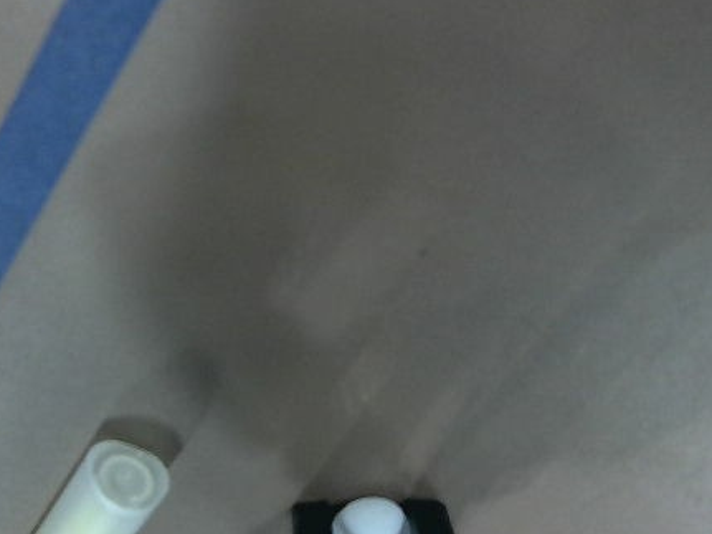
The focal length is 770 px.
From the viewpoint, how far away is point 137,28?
0.319ft

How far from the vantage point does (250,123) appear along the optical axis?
0.347 ft

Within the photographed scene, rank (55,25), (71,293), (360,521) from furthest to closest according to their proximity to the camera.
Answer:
(360,521), (71,293), (55,25)

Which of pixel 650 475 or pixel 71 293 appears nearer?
pixel 71 293

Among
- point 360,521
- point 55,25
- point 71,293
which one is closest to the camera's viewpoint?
point 55,25

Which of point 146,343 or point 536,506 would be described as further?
point 536,506

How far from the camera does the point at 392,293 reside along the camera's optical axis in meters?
0.124

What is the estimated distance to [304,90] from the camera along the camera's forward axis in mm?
104

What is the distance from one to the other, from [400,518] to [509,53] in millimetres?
87

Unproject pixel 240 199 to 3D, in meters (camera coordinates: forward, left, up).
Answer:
(0.112, 0.017, 0.010)

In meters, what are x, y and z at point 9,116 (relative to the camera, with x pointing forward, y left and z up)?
(0.102, 0.047, 0.020)

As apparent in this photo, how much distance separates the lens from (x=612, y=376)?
0.455 ft

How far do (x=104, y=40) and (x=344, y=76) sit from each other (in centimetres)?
3.2

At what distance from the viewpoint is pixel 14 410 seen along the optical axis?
0.425ft

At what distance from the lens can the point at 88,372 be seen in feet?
0.416

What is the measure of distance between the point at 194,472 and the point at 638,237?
0.289 ft

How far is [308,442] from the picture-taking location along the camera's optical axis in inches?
5.54

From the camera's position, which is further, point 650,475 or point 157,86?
point 650,475

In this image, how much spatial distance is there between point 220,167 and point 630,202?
62 millimetres

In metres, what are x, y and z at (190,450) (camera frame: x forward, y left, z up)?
(0.139, 0.030, -0.034)

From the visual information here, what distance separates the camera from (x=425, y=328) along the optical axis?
129 millimetres

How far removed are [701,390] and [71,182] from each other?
0.375ft

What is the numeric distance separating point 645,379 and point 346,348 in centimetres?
5.5
